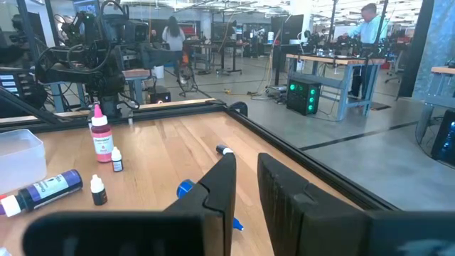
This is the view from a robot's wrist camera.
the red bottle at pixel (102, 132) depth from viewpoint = 46.0 centimetres
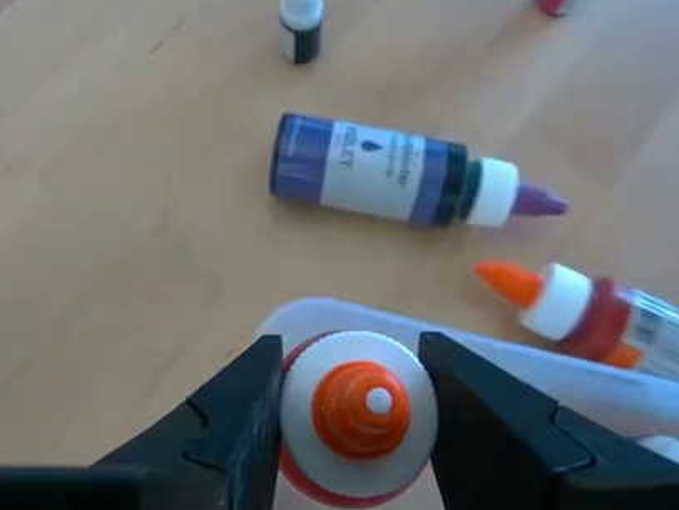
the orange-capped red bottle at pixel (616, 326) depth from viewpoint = 19.4 centimetres
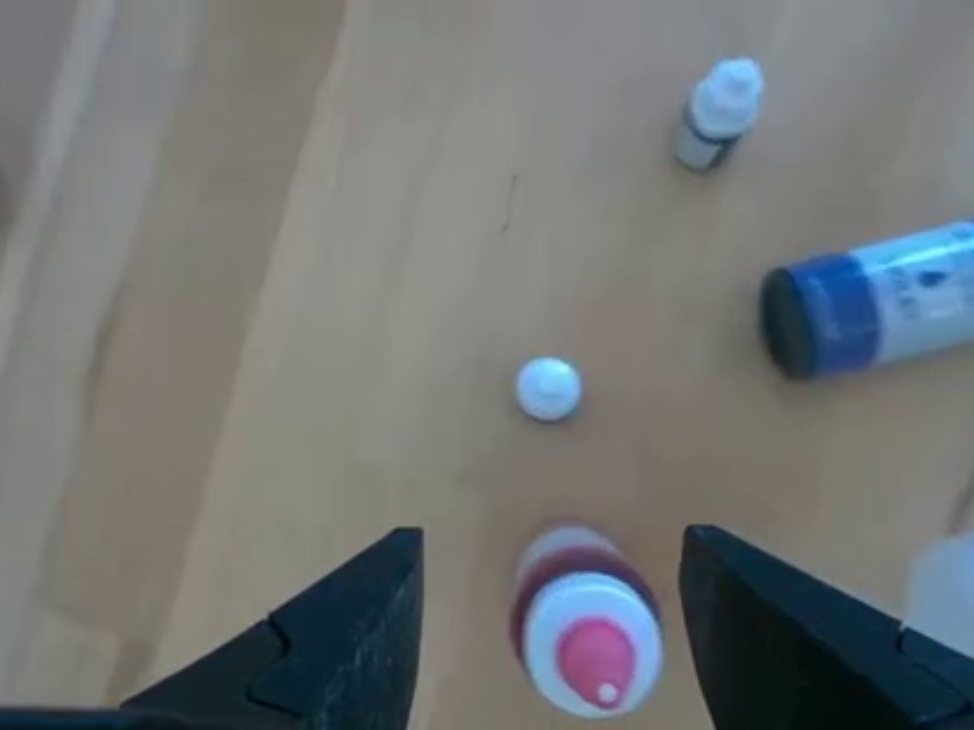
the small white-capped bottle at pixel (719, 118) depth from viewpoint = 21.4 centimetres
